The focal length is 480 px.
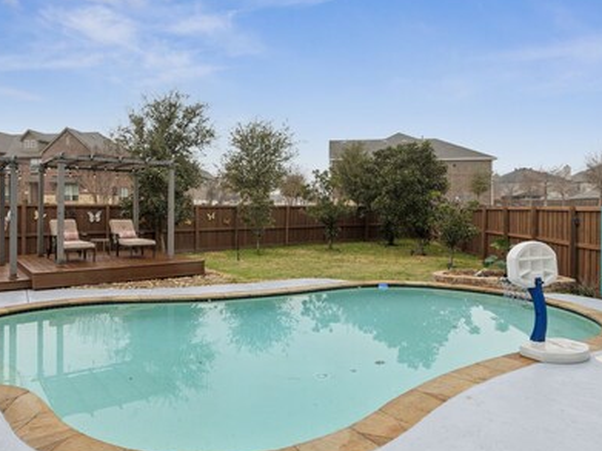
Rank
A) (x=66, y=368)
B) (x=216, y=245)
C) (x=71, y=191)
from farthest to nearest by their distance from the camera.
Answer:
(x=71, y=191) → (x=216, y=245) → (x=66, y=368)

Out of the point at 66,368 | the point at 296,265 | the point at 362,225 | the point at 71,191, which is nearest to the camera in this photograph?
the point at 66,368

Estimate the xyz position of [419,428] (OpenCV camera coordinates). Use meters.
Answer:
(0.82, 1.44, 3.58)

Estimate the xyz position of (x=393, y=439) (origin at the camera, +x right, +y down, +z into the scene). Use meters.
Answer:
(0.61, 1.45, 3.40)

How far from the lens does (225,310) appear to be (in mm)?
8165

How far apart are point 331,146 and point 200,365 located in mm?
39940

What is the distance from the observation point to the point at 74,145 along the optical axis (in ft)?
106

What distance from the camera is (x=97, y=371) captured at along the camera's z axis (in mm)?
5194

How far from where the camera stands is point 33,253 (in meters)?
11.6

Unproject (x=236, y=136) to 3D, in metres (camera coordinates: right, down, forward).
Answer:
(-2.38, -3.22, 17.00)

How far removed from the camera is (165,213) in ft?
44.9

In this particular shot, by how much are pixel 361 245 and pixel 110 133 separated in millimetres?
10230

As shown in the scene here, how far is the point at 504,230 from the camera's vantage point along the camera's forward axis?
14.0 meters

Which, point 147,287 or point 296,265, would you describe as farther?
point 296,265

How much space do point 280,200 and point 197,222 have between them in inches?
1385

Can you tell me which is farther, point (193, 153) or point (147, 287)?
point (193, 153)

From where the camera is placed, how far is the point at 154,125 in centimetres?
1404

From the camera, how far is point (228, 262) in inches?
541

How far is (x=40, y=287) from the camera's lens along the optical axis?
8659mm

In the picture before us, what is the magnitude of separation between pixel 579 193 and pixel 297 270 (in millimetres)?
48412

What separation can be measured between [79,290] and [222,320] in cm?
327

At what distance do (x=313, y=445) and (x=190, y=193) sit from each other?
41.7ft

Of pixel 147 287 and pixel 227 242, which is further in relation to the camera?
pixel 227 242
